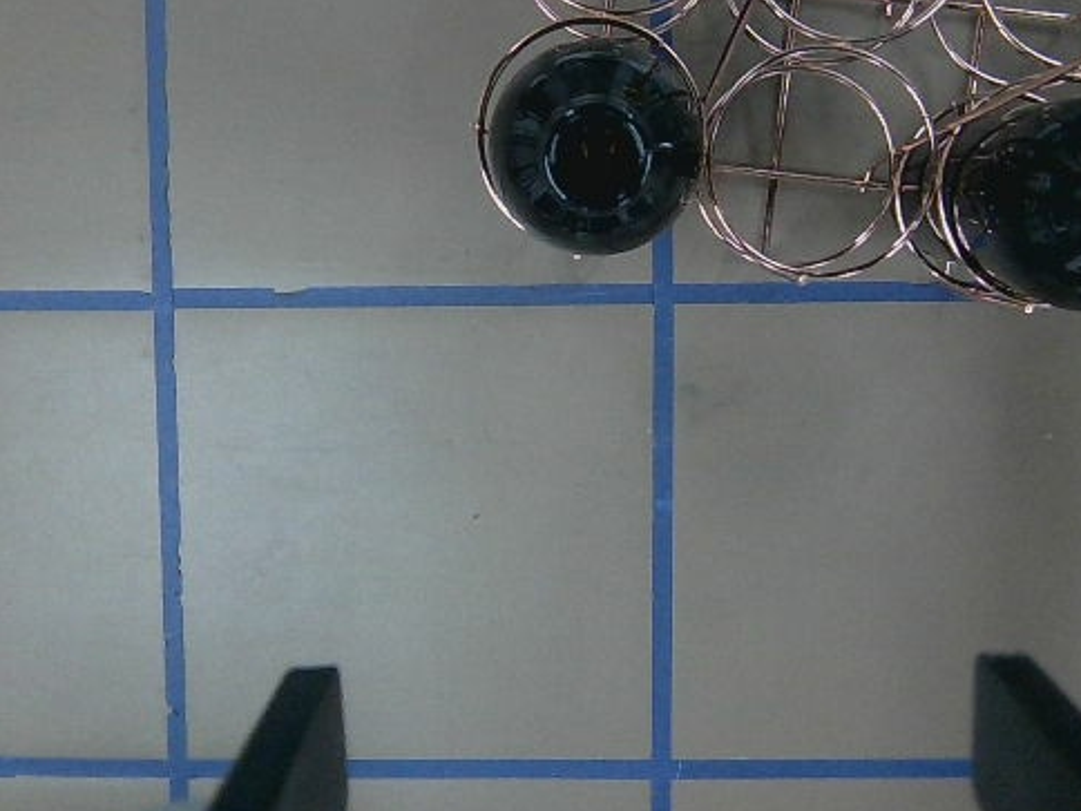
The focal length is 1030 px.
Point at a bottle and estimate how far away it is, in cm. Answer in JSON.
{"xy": [597, 128], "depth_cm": 24.0}
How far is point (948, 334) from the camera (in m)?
0.498
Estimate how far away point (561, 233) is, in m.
0.337
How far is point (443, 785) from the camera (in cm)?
52.0
